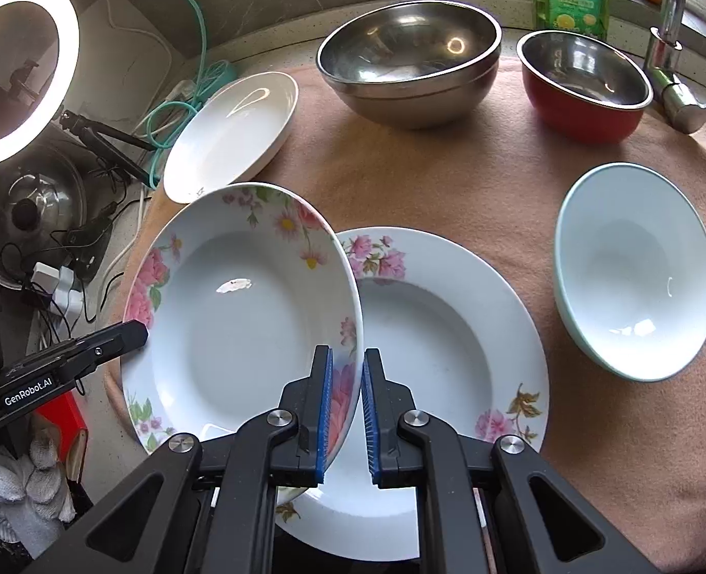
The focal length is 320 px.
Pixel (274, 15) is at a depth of 14 in.
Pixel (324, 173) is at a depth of 10 in.
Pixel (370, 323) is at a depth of 8 in.
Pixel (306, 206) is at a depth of 5 in.
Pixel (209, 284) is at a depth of 7 in.
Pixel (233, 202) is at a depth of 7 in.
